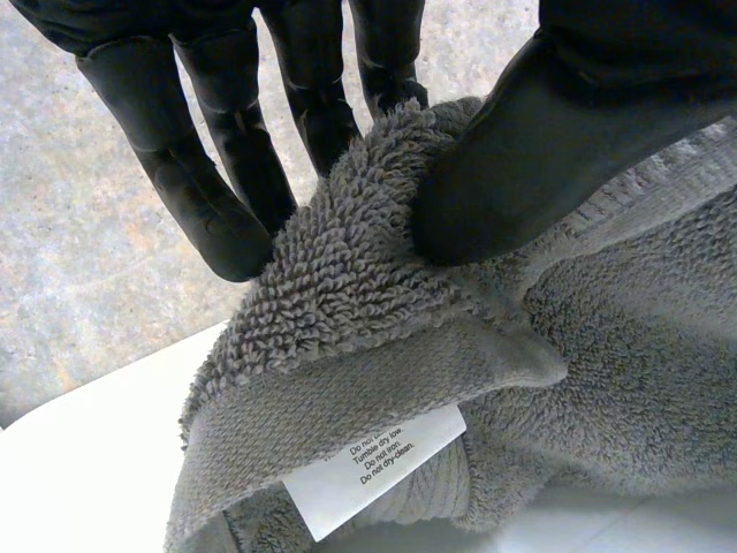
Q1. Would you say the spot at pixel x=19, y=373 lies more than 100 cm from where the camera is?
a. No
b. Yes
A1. a

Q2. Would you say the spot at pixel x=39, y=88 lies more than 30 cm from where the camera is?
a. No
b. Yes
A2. b

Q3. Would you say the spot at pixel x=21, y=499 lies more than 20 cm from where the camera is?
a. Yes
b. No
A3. a

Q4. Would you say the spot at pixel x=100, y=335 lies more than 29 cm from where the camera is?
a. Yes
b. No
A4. a

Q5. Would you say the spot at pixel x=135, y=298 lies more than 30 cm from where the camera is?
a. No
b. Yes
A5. b

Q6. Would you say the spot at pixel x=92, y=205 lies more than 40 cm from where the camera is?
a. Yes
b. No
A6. a

